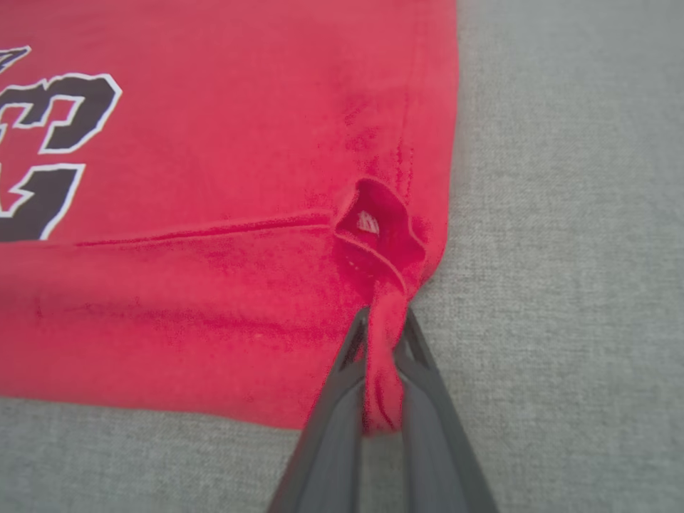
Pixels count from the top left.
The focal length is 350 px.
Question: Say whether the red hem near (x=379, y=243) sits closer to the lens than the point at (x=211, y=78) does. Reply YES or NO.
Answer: YES

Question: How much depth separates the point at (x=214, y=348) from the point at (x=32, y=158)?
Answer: Looks like 4.7 cm.

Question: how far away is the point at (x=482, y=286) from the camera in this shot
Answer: Maybe 9.3 cm.

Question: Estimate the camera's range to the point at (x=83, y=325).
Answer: Maybe 11.1 cm.

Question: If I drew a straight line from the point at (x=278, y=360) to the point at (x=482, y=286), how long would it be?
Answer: Close to 5.9 cm.

